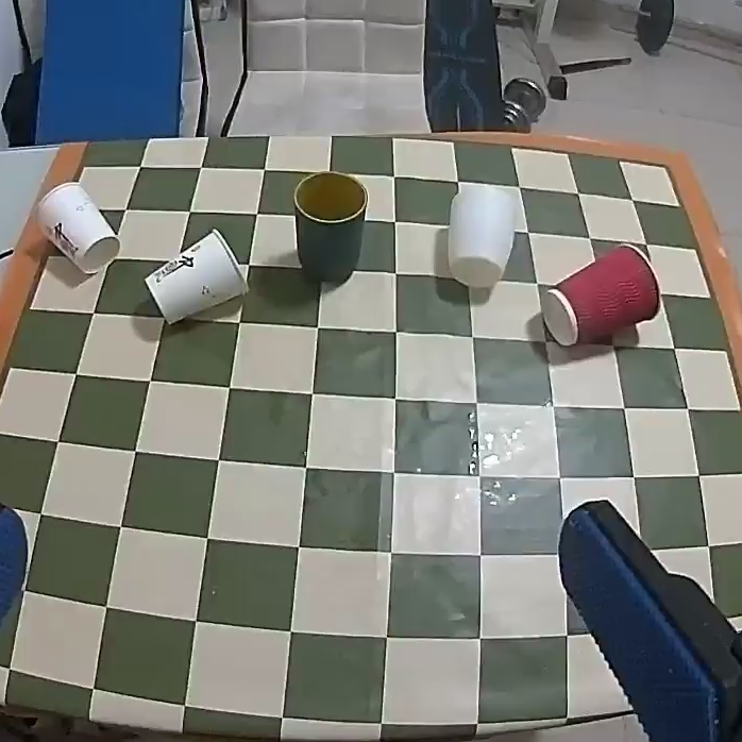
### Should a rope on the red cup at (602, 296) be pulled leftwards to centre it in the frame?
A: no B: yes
B

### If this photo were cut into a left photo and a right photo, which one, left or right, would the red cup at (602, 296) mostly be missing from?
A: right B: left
B

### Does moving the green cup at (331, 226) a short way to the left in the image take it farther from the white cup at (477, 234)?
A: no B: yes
B

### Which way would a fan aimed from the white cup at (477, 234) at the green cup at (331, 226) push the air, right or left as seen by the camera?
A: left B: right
A

